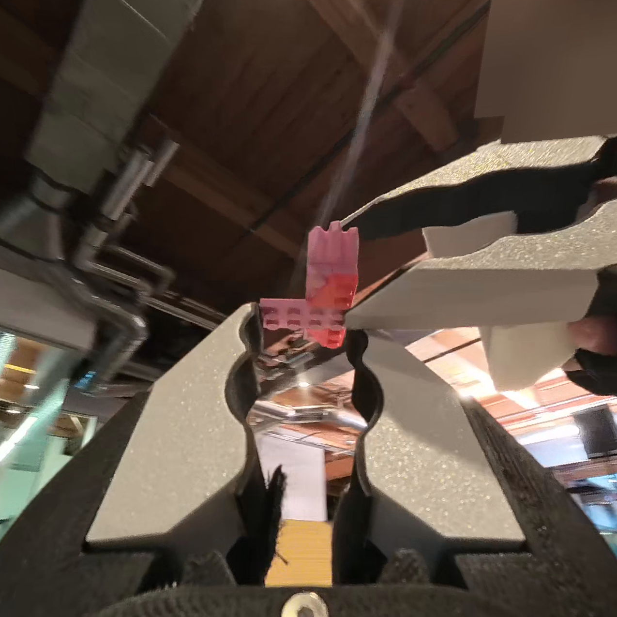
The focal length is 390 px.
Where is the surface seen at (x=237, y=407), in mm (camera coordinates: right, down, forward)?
(-17, 24, 92)

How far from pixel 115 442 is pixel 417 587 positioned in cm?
6.2

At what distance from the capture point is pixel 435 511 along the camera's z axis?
6.4 cm

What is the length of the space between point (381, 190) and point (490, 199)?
302.2cm

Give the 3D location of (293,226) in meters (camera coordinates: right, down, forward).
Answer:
(-0.119, -0.605, 3.097)

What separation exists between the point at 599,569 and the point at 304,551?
2.093ft

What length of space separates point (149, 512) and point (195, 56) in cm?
271.1

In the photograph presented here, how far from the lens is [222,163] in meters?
2.830

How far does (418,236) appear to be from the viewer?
8.699 ft

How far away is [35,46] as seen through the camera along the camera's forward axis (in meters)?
2.173

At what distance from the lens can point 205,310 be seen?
3461 millimetres

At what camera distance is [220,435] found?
80 mm

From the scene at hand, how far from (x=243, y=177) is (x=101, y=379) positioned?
202.1 centimetres

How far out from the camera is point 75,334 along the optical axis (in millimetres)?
2767

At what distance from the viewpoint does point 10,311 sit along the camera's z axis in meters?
2.561

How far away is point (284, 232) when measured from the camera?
297.7 centimetres

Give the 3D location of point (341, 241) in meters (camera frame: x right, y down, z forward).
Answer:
(0.010, -0.020, 0.123)
